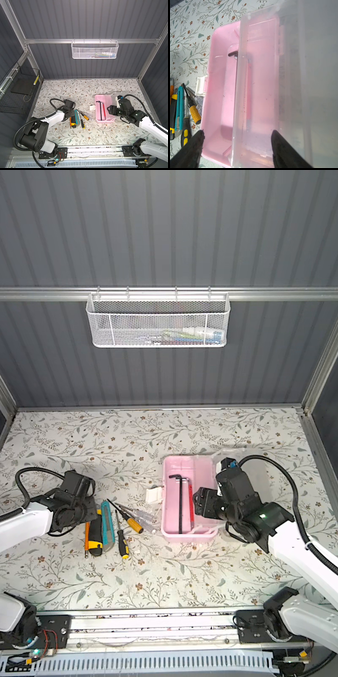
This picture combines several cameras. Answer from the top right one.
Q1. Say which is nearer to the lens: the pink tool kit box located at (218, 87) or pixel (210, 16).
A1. pink tool kit box located at (218, 87)

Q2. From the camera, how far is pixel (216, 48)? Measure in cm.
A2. 22.6

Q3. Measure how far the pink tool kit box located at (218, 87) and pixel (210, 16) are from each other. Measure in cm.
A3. 27.7

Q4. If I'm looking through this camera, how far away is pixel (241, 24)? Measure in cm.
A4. 16.6

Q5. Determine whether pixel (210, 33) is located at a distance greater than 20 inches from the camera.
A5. no

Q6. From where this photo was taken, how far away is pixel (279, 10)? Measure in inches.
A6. 6.2

